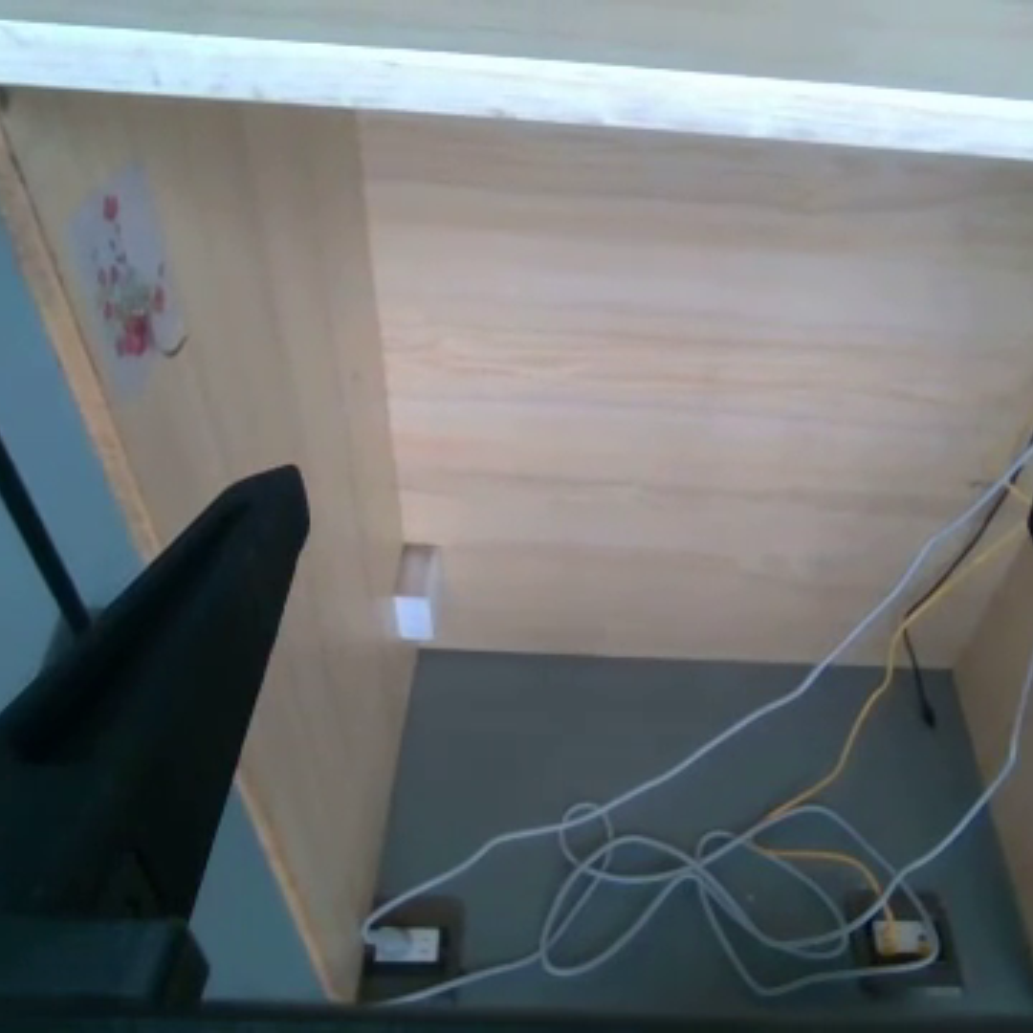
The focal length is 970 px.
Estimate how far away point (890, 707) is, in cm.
130.4
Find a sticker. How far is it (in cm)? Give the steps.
Position in the image: (133, 311)
Edges: (102, 186), (148, 378)
Apparent span = √((148 - 102)² + (378 - 186)²) = 197 px
True span ≈ 7.7 cm
Depth = focal length · true span / apparent span = 970 · 7.7 / 197 = 37.9 cm
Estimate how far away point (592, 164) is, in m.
0.83
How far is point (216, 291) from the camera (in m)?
0.48
